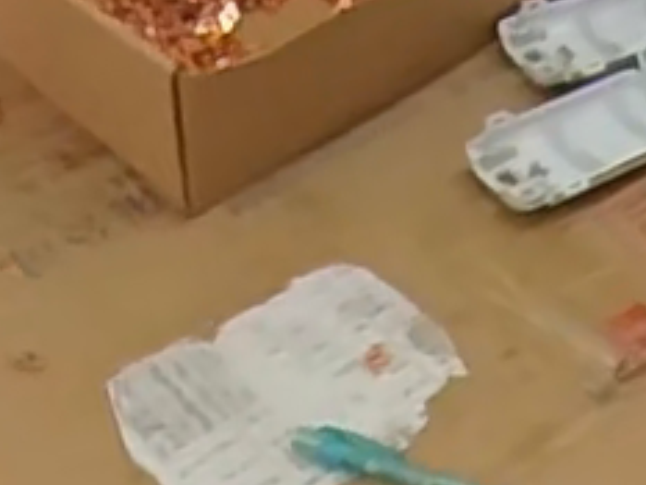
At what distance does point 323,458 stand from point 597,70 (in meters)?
0.222

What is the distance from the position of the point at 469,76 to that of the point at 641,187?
90mm

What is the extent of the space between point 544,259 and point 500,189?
0.034 meters

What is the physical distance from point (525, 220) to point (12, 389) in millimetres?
202

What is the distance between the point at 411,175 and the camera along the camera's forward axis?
0.605m

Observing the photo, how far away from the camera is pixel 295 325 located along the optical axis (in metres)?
0.557

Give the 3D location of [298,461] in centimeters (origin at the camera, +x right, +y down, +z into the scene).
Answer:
(-0.8, 7.3, 51.3)

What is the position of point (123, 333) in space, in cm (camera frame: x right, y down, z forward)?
(-7.1, 3.3, 55.4)

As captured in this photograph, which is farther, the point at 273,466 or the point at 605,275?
the point at 605,275

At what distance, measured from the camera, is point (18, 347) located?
0.546 meters

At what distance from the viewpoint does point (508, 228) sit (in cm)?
58.8

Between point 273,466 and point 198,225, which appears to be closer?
point 273,466

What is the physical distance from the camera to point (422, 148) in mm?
612

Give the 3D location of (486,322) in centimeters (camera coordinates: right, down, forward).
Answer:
(5.9, 2.9, 55.6)

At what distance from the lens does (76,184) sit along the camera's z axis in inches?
23.69

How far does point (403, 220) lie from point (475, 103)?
72 millimetres

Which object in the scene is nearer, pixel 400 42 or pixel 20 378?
pixel 20 378

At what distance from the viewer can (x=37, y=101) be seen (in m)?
0.634

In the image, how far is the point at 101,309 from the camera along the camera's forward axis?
0.561 meters

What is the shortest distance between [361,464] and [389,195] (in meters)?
0.128

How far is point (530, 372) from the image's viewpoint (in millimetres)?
540
